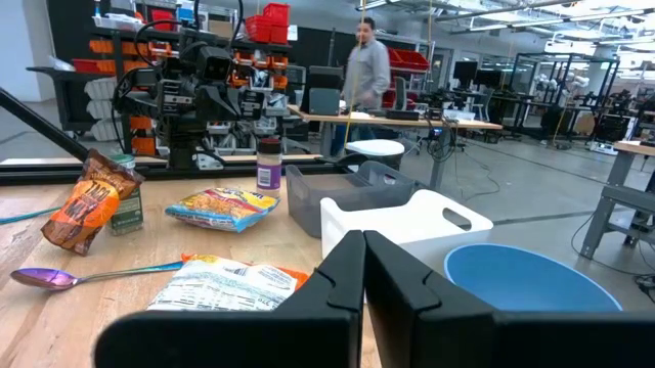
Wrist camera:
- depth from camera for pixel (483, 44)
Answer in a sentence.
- From the lens, pixel (483, 44) is about 201.3 in away.
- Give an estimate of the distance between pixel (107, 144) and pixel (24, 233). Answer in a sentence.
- distance from pixel (107, 144) to pixel (24, 233) is roughly 103.7 in
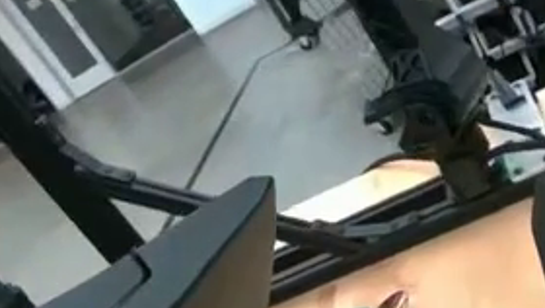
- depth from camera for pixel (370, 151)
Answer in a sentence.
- From the lens, pixel (370, 151) is about 105.2 in away.
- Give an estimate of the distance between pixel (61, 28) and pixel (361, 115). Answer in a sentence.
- distance from pixel (61, 28) to pixel (361, 115) is roughly 129.0 in
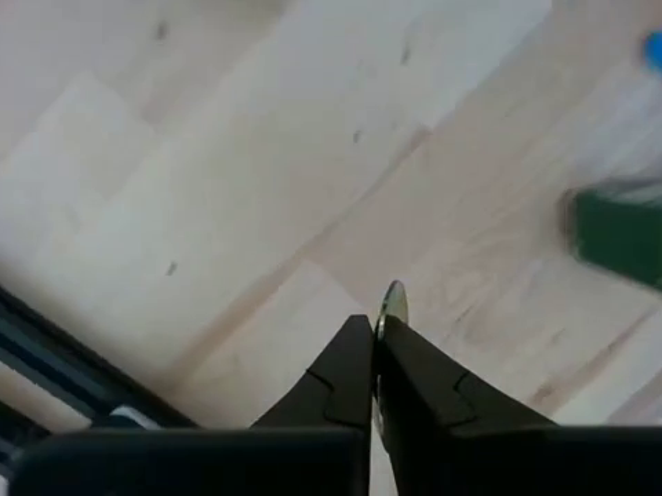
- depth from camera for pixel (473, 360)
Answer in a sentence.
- From the lens, pixel (473, 360) is about 11.0 in away.
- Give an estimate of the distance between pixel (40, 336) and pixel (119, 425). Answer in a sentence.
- distance from pixel (40, 336) to pixel (119, 425) is roughly 2.4 in
